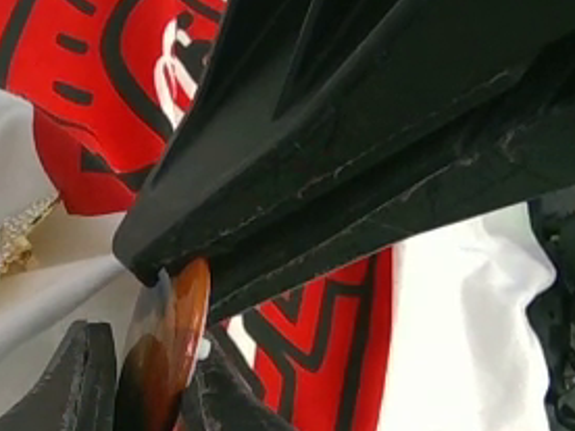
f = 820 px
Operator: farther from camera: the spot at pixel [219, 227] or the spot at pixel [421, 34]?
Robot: spot at pixel [219, 227]
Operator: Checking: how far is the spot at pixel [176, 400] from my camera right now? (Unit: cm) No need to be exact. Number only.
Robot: 12
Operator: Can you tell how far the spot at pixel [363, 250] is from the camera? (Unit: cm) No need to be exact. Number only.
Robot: 12
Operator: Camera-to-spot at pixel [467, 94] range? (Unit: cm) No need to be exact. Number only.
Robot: 10
